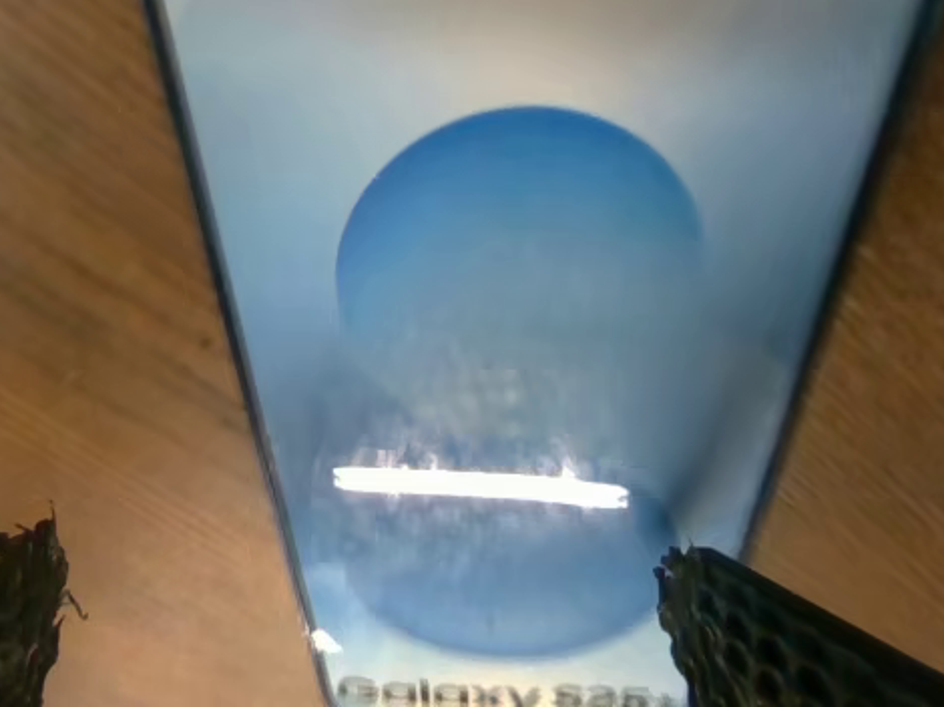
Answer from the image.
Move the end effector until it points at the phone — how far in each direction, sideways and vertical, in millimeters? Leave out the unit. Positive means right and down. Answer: [+20, -56]
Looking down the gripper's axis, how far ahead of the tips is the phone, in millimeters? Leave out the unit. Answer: 11
